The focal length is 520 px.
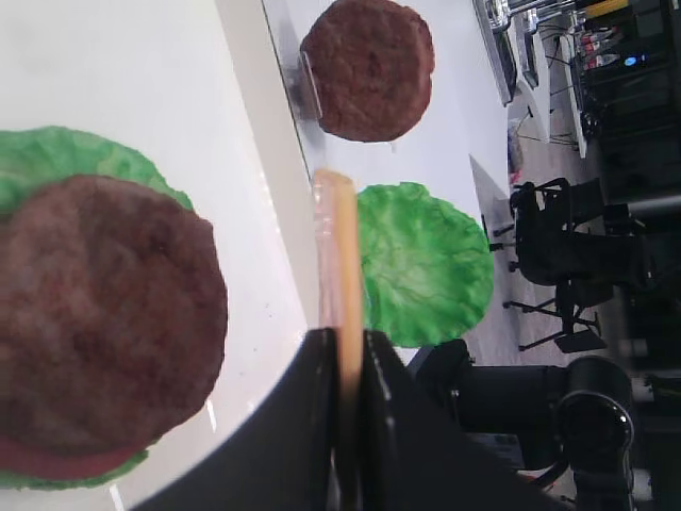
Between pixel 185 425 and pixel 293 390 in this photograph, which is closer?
pixel 293 390

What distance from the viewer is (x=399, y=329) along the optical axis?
361mm

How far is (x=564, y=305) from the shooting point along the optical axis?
10.557 ft

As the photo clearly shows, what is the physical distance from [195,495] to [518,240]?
9.504 feet

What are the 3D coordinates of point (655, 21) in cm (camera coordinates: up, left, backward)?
(168.8, -251.3, -420.3)

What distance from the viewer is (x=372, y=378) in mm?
94

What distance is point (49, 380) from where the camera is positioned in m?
0.141

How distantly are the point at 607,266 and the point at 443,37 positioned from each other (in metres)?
2.162

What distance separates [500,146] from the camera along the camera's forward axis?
3.563ft

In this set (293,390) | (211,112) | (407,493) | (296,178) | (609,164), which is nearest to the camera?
(407,493)

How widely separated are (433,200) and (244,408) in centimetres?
16.4

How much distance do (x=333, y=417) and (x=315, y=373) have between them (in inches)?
0.45

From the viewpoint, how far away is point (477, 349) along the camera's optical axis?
106.26 inches

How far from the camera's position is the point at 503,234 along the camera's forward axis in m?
3.105

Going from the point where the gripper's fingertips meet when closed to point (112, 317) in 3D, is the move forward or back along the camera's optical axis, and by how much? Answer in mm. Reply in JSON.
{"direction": "forward", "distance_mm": 39}

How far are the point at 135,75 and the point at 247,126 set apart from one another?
73 mm

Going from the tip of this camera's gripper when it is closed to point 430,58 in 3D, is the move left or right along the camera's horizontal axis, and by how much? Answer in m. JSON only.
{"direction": "right", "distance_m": 0.050}

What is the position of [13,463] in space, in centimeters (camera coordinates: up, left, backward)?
(-6.2, 8.8, -14.0)

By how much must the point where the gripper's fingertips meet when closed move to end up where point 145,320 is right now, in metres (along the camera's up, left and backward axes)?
(-0.001, 0.065, -0.049)

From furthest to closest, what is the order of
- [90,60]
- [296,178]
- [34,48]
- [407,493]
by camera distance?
[296,178], [90,60], [34,48], [407,493]

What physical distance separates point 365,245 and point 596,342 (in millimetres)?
3204

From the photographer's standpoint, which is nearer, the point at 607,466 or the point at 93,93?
the point at 93,93

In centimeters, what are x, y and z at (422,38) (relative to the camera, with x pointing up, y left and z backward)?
(11.0, -4.6, -29.9)

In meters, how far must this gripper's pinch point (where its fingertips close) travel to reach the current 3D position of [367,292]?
0.236

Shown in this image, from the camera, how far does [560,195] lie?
2783mm

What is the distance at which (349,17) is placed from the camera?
311 millimetres

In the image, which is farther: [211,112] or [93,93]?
[211,112]
